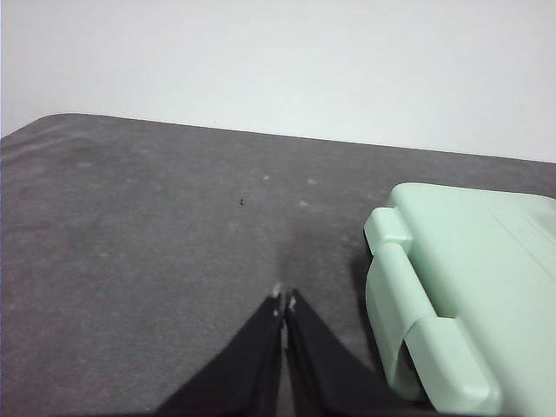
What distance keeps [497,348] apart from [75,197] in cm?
41.7

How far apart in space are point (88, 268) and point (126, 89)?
0.437 metres

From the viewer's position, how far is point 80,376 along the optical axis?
0.801 ft

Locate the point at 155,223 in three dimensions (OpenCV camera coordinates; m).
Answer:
(-0.132, 0.015, 0.405)

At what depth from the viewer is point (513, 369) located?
0.176 metres

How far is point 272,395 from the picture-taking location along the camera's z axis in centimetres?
9.9

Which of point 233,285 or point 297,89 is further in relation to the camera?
point 297,89

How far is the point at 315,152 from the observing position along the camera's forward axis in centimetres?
65.3

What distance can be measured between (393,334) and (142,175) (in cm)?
37.7

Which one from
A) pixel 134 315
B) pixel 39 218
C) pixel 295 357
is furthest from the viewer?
pixel 39 218

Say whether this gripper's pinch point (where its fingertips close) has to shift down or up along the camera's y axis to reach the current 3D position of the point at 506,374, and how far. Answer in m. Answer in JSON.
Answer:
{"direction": "down", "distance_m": 0.046}

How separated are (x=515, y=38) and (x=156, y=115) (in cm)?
61.7

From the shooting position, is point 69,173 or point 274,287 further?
point 69,173

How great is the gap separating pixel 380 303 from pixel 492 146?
0.602 metres

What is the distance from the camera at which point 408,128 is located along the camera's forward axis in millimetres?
722

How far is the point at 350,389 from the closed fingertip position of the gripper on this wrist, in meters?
0.064

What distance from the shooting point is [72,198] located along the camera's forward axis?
0.429 m

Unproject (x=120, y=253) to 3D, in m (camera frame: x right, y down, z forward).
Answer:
(-0.147, 0.040, 0.355)

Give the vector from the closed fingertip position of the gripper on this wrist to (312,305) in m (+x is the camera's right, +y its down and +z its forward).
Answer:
(0.023, 0.053, 0.194)

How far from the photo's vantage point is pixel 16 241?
35.3cm

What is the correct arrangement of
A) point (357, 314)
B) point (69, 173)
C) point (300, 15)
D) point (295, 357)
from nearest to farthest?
point (295, 357) < point (357, 314) < point (69, 173) < point (300, 15)

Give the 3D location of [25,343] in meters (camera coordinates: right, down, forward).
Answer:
(-0.170, 0.089, 0.260)

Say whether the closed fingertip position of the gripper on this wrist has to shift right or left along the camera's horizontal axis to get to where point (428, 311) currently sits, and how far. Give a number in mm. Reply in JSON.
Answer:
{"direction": "right", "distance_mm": 81}

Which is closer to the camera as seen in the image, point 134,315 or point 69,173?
point 134,315

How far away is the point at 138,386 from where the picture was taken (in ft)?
0.800

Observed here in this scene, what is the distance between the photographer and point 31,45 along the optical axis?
0.632m

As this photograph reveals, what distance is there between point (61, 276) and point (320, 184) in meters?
0.333
